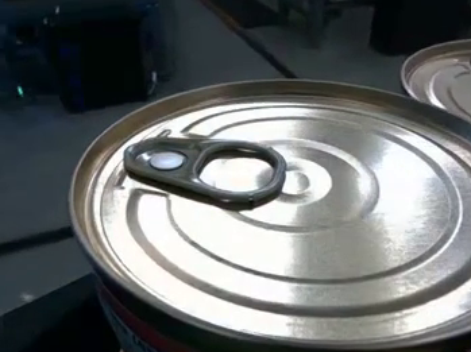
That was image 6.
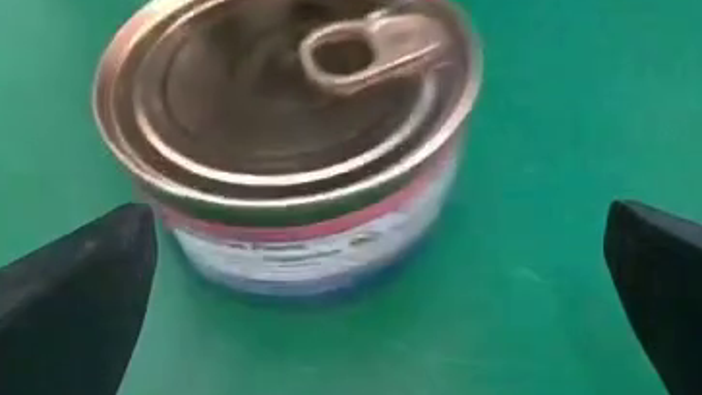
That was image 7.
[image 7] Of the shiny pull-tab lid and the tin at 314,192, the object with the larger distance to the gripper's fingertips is the shiny pull-tab lid.
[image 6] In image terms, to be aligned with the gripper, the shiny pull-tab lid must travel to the right.
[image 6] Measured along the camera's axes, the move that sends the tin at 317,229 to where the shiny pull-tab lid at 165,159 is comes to 3 centimetres left, 1 centimetre up and 1 centimetre forward.
